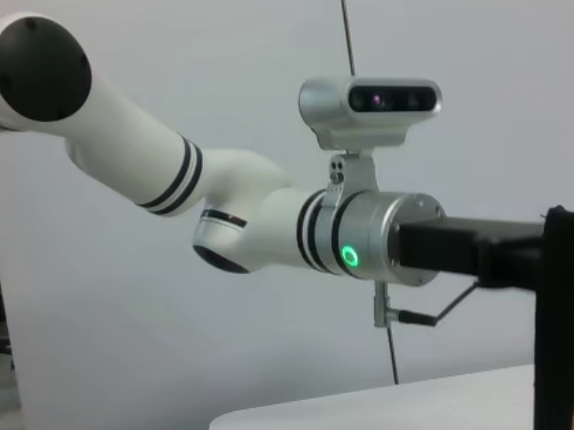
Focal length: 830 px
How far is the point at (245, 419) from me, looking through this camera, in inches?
31.5 in.
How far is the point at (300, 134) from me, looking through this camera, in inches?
33.4 in.
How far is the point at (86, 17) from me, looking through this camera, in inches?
32.9 in.
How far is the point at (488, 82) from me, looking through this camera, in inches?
33.4 in.
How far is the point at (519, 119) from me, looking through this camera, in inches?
33.6 in.
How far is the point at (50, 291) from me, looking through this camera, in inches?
34.2 in.
